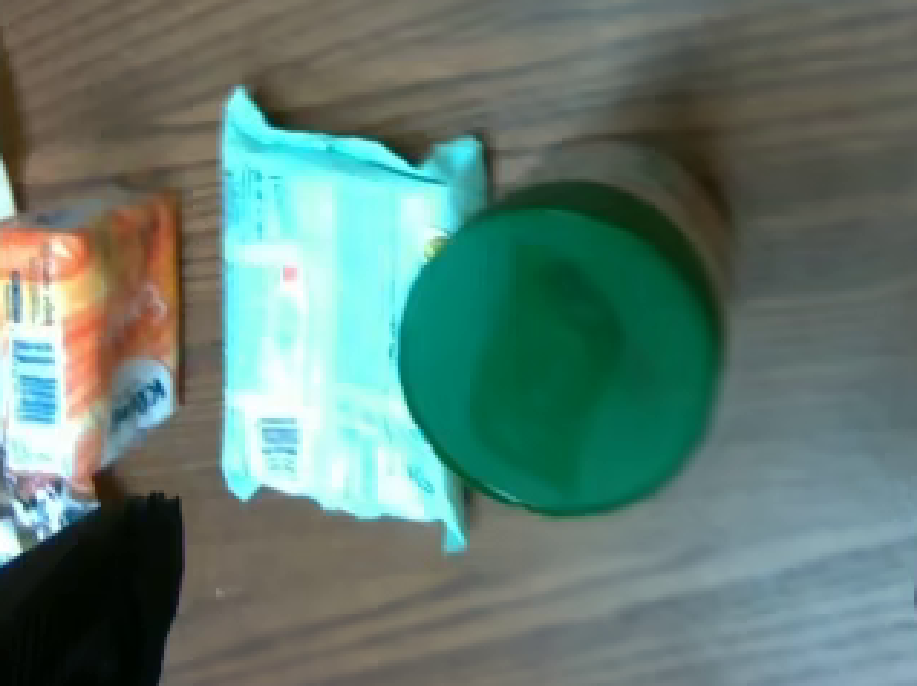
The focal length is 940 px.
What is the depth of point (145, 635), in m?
0.088
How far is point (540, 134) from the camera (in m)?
0.261
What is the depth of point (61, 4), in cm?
28.5
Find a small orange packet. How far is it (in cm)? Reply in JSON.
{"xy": [85, 257], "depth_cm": 24.9}
